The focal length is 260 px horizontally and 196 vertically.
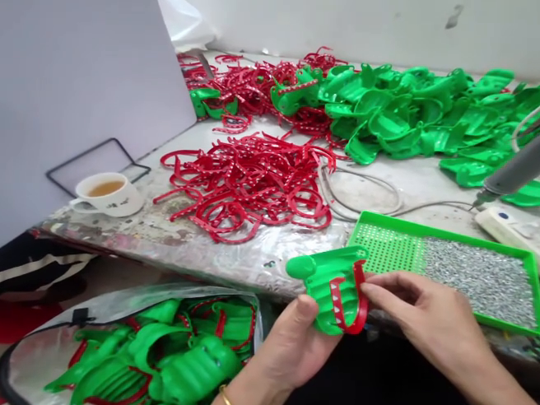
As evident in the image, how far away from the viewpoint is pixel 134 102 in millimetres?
537

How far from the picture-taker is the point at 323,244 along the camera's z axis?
1.330 ft

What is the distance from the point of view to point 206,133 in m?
0.670

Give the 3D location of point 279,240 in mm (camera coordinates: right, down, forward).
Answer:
(16, 82, 416)

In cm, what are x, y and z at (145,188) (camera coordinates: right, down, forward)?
(-23.7, -3.3, 51.3)

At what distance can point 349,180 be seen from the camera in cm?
52.8

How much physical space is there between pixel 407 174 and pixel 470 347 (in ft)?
1.492

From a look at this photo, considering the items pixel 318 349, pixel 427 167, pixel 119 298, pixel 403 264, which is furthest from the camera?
pixel 427 167

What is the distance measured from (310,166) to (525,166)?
12.86 inches

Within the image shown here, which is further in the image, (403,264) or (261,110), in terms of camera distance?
(261,110)

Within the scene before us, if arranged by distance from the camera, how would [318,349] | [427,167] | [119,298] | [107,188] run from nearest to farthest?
[318,349] < [107,188] < [119,298] < [427,167]

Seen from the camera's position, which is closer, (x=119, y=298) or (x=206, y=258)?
(x=206, y=258)

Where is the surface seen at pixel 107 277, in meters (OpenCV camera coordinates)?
(-0.679, 0.421, 1.096)

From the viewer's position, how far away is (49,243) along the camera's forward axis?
23.16 inches

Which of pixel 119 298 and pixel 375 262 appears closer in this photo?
pixel 375 262

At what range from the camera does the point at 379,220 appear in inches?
16.15

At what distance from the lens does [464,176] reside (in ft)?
1.565

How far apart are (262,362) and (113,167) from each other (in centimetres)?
50.2

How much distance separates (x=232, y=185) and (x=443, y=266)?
37.5 centimetres

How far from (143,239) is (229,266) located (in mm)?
157

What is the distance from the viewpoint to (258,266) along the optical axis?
15.02 inches

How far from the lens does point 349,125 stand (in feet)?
2.018

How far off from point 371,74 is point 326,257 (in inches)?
24.30
